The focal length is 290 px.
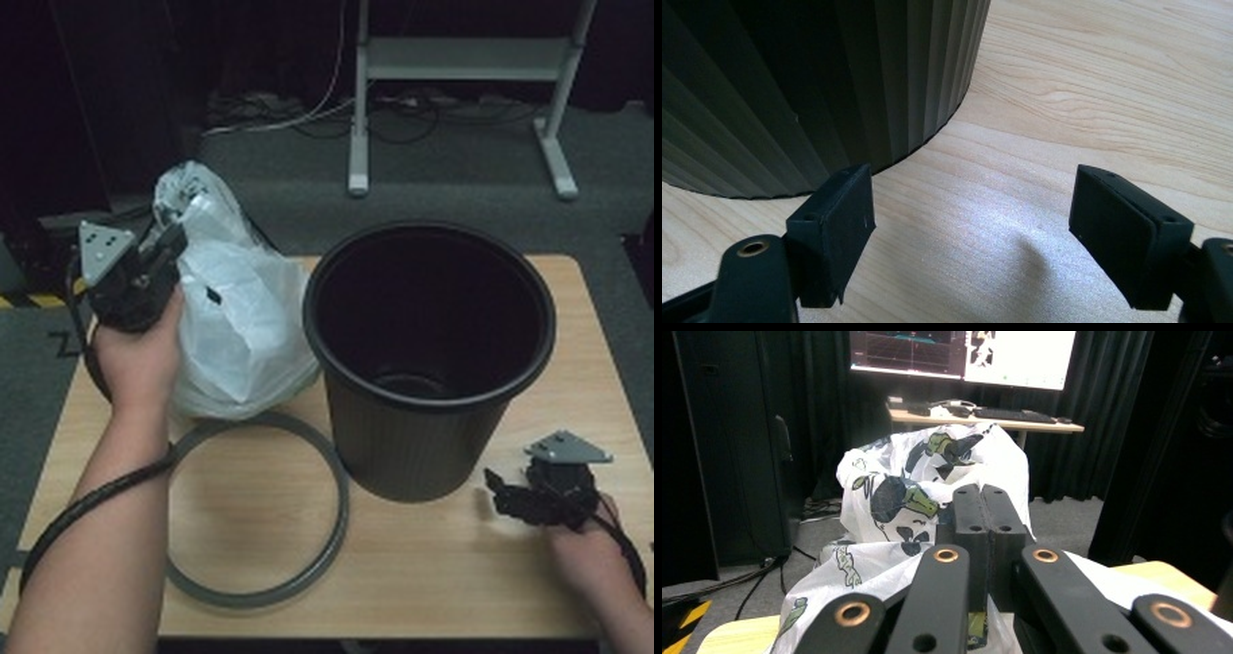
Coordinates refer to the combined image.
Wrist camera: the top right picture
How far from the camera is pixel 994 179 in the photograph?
0.430 ft

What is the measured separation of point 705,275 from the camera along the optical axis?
10.2 cm

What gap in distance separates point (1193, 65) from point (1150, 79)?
0.039 metres

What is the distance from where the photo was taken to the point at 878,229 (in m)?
0.115

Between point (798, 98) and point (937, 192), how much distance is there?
0.067 metres

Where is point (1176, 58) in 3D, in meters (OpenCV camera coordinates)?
(0.151, -0.068, 0.189)

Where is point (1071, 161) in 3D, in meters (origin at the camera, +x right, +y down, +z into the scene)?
(0.060, -0.001, 0.139)

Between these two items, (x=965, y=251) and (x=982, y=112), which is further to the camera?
(x=982, y=112)

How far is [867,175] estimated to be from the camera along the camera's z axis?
0.289ft

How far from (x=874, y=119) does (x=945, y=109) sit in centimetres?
4.3

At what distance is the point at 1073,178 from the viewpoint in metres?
0.134

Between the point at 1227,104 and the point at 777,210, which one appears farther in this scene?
the point at 1227,104

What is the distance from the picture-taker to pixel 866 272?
107 millimetres

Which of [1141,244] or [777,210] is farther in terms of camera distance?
[777,210]

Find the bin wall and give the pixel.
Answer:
[809,81]

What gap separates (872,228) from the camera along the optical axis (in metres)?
0.104

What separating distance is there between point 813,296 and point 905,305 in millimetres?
43

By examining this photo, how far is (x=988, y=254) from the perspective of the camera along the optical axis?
11.3cm
